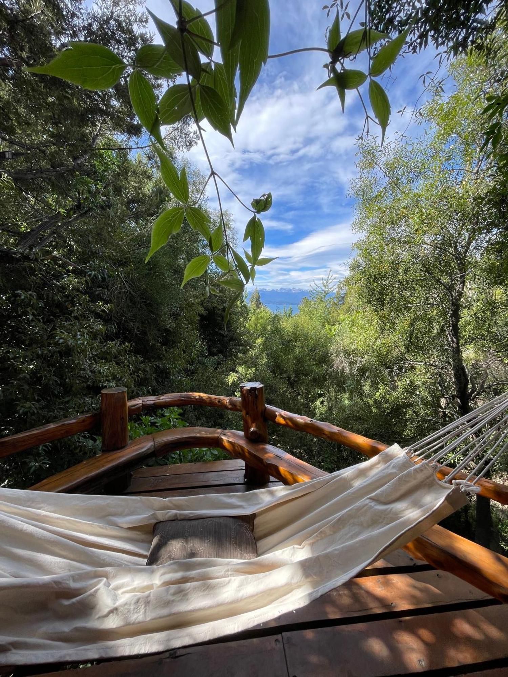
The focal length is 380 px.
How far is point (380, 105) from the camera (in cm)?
51.5
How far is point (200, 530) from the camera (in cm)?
146.1
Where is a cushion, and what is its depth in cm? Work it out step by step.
Position in the image: (203, 539)
Edges: (151, 543), (253, 534)
Span in the image = sqrt((253 - 151)^2 + (543 - 534)^2) = 102 px
True span: about 38.0 cm
Depth = focal length * true span / span in the image = 380 * 38.0 / 102 = 141.6 cm
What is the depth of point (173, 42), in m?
0.459
